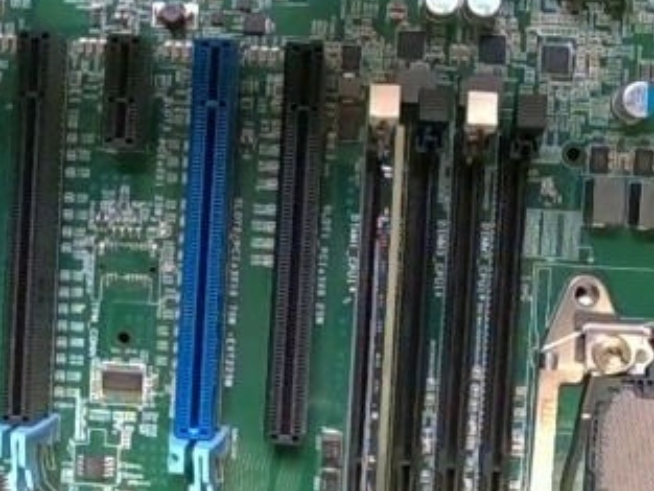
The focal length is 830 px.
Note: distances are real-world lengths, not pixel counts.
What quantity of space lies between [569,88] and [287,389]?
0.095m

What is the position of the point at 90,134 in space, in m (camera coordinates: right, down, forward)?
(-0.056, -0.026, 0.193)

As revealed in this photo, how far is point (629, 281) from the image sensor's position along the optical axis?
192mm

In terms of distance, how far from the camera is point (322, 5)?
191 mm

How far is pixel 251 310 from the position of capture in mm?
194

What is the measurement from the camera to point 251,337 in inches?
7.66

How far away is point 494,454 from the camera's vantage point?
19.2cm

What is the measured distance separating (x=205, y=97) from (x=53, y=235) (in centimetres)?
4.9

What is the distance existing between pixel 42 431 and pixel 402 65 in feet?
0.391

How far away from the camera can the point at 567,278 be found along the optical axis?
0.631 feet

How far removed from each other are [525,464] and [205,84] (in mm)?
114

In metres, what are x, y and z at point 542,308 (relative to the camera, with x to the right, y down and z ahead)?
(0.050, 0.015, 0.193)

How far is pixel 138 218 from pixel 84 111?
2.8cm

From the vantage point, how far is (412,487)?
0.192m

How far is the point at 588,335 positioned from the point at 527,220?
1.16 inches

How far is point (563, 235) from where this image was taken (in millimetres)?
192

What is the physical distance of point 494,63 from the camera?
0.626ft

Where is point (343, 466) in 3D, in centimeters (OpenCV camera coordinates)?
(0.4, 5.2, 19.4)
